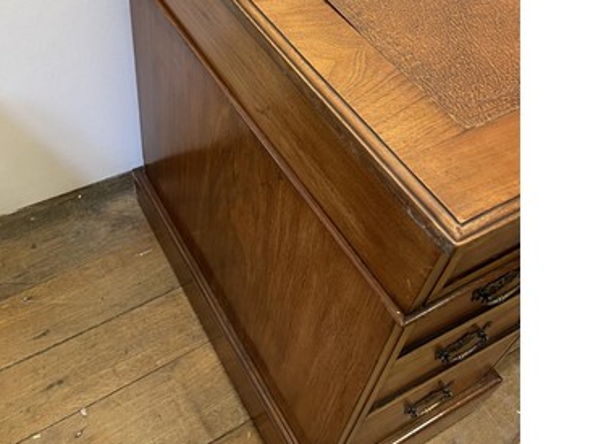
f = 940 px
[request] distance from camera to the brass drawer handle at (x=462, y=347)? I need it in meters.
[reply] roughly 1.52m
[request] The brass drawer handle at (x=462, y=347) length? I need it in meters.
[reply] roughly 0.09m
[request] Any idea how far the drawer front at (x=428, y=396) is from the wooden desk side panel at (x=256, y=242)? I need it in meters.
[reply] roughly 0.42m
